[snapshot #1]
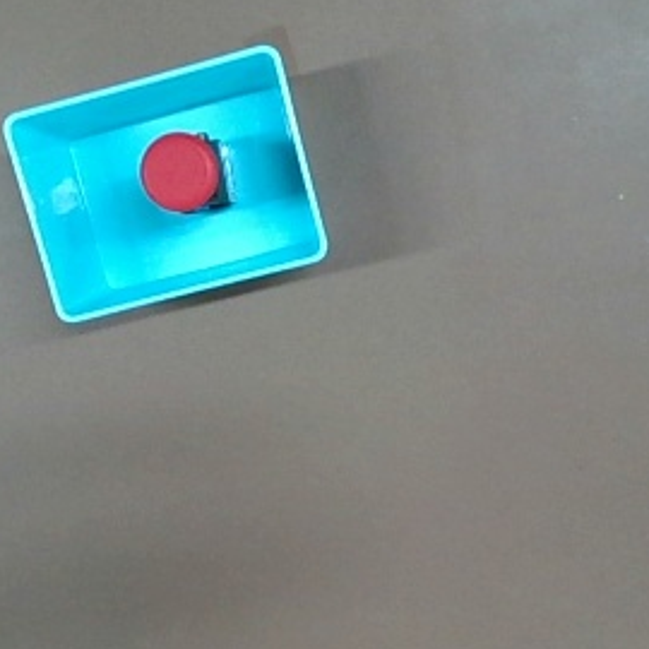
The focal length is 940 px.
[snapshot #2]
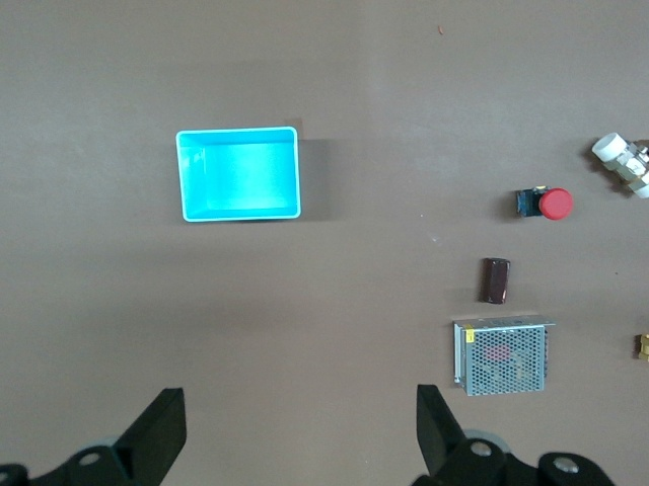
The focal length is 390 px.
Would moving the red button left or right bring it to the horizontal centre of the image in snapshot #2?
Left
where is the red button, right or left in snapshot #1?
Left
